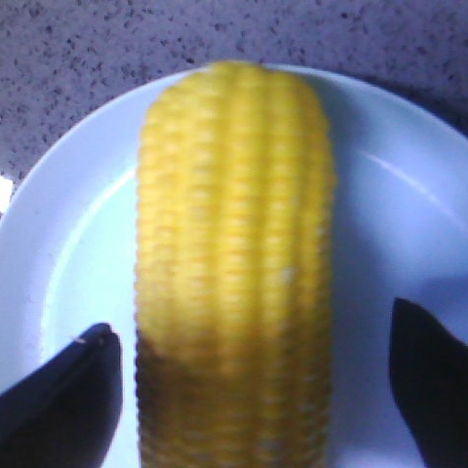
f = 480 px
Query: Give the along-axis distance from the fingertip plane to the plate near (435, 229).
Result: 0.027 m
Query: Determine the displacement, expressed in the gripper frame, that brings the fingertips to the corn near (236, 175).
Result: left: 0.006 m, up: 0.044 m, forward: 0.003 m
Query: Sideways distance, fingertips to the plate?
Result: right: 0.048 m
Query: In the gripper's frame, where vertically is the plate compared with the gripper's line of pointing?
Result: up: 0.022 m
